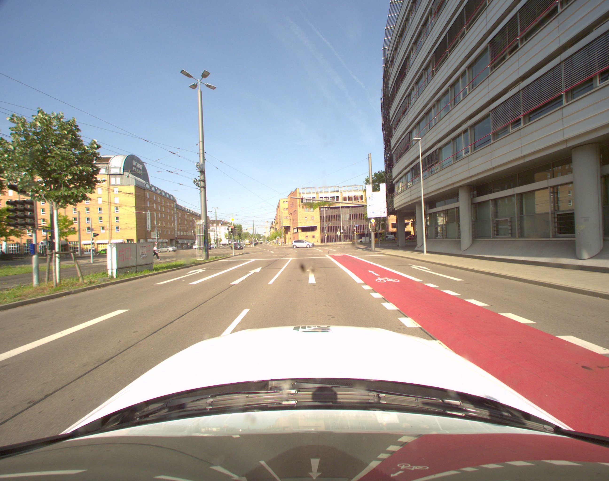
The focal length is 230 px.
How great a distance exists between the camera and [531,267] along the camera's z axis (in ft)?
29.1

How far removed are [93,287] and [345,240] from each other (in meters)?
73.3

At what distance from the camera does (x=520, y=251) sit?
10.4 meters

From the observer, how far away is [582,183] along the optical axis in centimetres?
793

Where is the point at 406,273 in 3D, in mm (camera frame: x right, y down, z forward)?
(4149, 1414, 9650)

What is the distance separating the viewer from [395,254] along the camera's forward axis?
724 inches

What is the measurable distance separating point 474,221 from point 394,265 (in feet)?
21.4

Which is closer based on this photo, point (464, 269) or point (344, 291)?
point (344, 291)

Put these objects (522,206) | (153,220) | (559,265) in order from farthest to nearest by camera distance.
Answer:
(153,220) → (522,206) → (559,265)

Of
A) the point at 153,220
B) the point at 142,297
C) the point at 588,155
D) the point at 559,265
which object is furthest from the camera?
the point at 153,220

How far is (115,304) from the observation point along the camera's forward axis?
5.62 m

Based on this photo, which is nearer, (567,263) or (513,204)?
(567,263)

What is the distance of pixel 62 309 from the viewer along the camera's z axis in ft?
17.4

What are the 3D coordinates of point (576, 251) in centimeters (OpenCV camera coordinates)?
(963, 45, 818)

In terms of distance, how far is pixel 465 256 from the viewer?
45.0 feet

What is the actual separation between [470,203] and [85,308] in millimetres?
17629

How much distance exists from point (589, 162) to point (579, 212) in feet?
5.46

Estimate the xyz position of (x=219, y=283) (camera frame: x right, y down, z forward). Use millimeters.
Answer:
(-3163, 1561, 8093)

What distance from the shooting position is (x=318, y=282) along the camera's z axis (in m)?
7.99

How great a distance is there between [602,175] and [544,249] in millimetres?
3103

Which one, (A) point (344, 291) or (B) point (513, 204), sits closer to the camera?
(A) point (344, 291)

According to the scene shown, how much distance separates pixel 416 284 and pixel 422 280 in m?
0.68

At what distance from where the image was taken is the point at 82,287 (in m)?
7.38
